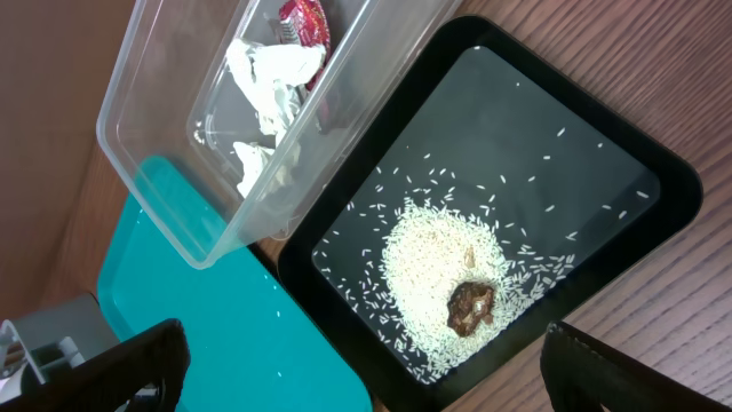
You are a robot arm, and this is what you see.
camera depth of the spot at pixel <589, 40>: 240 millimeters
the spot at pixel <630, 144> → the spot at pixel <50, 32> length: 576 millimeters
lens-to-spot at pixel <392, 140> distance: 315 millimeters
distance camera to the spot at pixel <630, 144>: 235 millimeters
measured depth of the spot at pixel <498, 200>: 281 millimeters
